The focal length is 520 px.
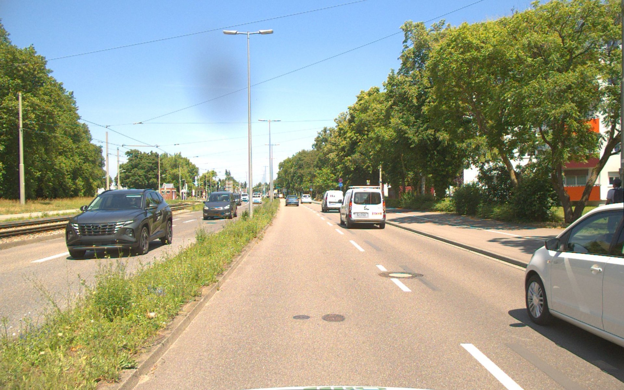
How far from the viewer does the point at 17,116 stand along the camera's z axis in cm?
5462

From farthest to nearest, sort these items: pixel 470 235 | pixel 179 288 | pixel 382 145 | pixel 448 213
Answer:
1. pixel 382 145
2. pixel 448 213
3. pixel 470 235
4. pixel 179 288

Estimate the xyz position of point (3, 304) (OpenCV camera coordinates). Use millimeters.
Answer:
(-4440, 1515, 7429)

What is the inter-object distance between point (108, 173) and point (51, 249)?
63.5 m

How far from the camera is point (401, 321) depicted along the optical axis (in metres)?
6.35

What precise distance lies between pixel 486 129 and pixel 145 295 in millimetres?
22773

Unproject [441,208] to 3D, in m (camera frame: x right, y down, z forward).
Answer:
(8.75, 1.11, 37.04)

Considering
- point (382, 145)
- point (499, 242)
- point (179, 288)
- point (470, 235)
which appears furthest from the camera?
point (382, 145)

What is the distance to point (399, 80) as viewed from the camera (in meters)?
37.1

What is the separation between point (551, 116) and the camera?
18085 mm

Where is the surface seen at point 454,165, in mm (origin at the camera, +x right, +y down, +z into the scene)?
(10093, -1866, 38522)

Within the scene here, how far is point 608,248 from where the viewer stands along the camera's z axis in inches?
206

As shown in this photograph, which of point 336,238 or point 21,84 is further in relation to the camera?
point 21,84

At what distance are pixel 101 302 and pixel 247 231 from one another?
11309 mm

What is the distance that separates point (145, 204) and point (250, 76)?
10730 mm

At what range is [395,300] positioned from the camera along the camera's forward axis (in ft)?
24.9

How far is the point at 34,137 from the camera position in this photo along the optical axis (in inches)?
2388

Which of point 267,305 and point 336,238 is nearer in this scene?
point 267,305

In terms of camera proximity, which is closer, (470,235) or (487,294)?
(487,294)

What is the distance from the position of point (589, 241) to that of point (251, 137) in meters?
20.4

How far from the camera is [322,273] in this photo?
33.8 feet

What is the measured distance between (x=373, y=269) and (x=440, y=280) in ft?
5.64

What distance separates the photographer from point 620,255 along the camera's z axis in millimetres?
4931
